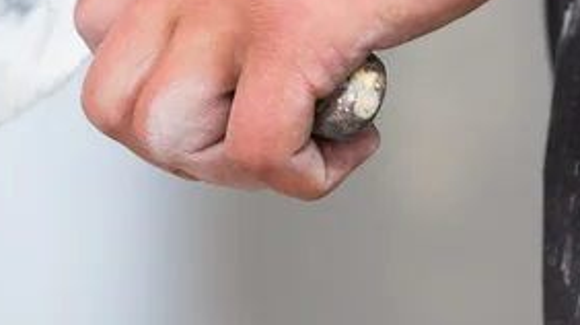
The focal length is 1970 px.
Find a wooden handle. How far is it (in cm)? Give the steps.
Location: (352, 103)
Endpoints: (323, 138), (383, 62)
Span in pixels = sqrt((383 - 323)**2 + (138 - 62)**2) = 97 px
Real span ~ 3.2 cm
Depth = focal length * real span / span in pixels = 1970 * 3.2 / 97 = 65.0 cm
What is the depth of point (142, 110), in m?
0.67
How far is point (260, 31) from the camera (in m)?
0.65
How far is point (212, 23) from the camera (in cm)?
65.9
